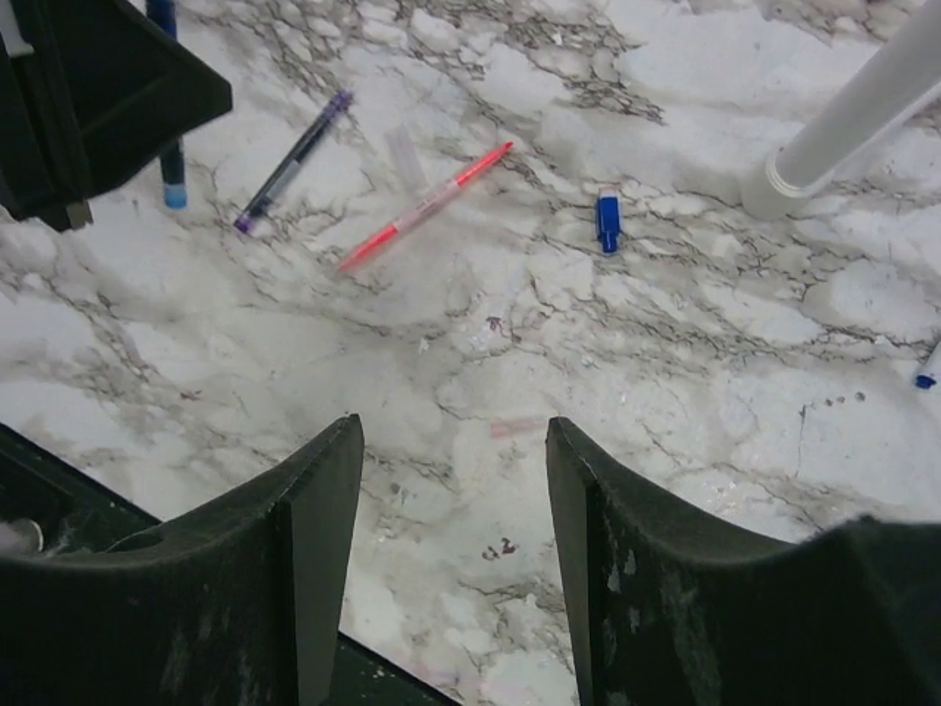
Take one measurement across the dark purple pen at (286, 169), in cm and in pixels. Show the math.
Physical size ~ 11.8 cm
Opposite edges: (239, 230), (348, 91)
Apparent size = sqrt((348 - 239)**2 + (230 - 91)**2) = 177 px
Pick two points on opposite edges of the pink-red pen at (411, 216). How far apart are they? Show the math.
Physical size ~ 13.5 cm
Opposite edges: (342, 268), (511, 143)
Apparent size = sqrt((511 - 342)**2 + (268 - 143)**2) = 210 px
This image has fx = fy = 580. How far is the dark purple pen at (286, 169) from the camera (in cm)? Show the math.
Distance = focal length * physical size / apparent size = 580 * 11.8 / 177 = 38.7 cm
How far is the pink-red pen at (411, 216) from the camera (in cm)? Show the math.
Distance = focal length * physical size / apparent size = 580 * 13.5 / 210 = 37.3 cm
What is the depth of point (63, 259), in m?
0.383
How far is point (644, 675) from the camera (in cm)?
6.6
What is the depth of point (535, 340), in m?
0.359
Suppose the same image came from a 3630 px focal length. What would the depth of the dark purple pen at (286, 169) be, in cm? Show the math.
Distance = focal length * physical size / apparent size = 3630 * 11.8 / 177 = 242.0 cm
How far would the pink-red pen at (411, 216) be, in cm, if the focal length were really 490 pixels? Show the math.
Distance = focal length * physical size / apparent size = 490 * 13.5 / 210 = 31.5 cm
